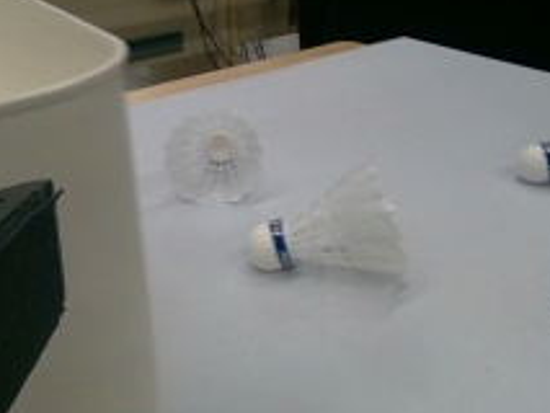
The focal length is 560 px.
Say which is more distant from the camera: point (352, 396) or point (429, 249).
Point (429, 249).

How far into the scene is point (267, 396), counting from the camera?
23.6 centimeters.

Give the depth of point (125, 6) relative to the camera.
152.1 centimeters.

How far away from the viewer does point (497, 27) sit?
126.4 centimeters.

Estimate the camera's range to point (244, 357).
25.5 centimeters.

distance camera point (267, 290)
29.5 centimeters.

